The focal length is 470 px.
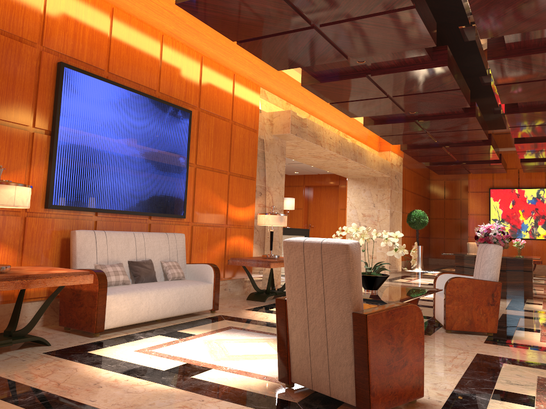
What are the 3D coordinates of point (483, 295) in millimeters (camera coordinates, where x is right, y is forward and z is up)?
(2217, 4980, -1163)

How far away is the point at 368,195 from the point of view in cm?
1382

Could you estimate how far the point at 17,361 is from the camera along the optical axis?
3.37 meters

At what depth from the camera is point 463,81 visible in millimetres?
7482

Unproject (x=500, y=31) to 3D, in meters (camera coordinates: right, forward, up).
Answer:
(2.49, 5.17, 1.69)

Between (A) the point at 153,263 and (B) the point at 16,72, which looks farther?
(A) the point at 153,263

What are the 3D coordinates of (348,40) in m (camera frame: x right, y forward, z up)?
(0.90, 5.57, 1.71)

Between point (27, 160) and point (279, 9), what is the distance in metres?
2.87

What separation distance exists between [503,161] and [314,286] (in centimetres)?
1329

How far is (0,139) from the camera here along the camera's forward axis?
13.7 ft

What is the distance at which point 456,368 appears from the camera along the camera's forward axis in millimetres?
3644

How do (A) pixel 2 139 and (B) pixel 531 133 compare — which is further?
(B) pixel 531 133

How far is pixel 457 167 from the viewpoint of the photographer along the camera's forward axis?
14.8 m

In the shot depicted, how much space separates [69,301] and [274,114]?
16.8 ft

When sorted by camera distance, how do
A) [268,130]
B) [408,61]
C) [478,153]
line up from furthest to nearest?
[478,153] > [268,130] > [408,61]

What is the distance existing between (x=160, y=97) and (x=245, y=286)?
334 centimetres

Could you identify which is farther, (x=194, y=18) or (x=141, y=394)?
(x=194, y=18)

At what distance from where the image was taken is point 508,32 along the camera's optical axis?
5186 mm

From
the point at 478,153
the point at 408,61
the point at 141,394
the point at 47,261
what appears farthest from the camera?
the point at 478,153

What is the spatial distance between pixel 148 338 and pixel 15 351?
1.05 metres

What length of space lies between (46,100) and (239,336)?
2931 millimetres

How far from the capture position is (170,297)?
4.95m

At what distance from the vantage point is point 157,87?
5.92 m
